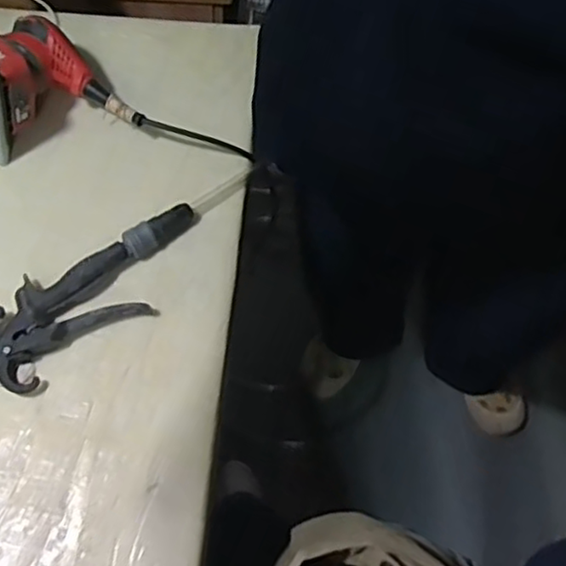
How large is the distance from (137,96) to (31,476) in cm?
41.7

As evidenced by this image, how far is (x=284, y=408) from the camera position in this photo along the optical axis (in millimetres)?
1328

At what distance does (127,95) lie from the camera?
0.740m

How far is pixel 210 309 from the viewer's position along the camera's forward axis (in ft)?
2.061

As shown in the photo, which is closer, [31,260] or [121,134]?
[31,260]

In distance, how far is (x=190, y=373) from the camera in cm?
60.2

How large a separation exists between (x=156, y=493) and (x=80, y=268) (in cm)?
20.9

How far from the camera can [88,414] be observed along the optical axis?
57.9 centimetres

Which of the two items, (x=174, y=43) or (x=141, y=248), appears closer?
(x=141, y=248)

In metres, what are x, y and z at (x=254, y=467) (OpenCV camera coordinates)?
(-0.060, 0.335, 1.295)

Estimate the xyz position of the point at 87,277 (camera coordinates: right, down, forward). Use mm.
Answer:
(-184, -8, 614)

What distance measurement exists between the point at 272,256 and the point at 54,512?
26.60 inches

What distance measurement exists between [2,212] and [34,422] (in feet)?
0.710

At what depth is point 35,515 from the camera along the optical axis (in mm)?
552

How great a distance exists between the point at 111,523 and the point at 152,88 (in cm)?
45.7

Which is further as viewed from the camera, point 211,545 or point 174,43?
point 211,545

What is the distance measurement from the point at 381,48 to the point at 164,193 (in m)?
0.303

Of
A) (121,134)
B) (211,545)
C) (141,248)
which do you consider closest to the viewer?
(141,248)

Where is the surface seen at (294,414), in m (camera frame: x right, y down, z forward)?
(0.015, 0.244, 1.331)

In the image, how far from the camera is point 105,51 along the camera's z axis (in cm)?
76.1

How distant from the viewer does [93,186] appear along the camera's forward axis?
687mm

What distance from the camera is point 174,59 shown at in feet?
2.422

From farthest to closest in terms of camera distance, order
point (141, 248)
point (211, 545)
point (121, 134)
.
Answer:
point (211, 545)
point (121, 134)
point (141, 248)
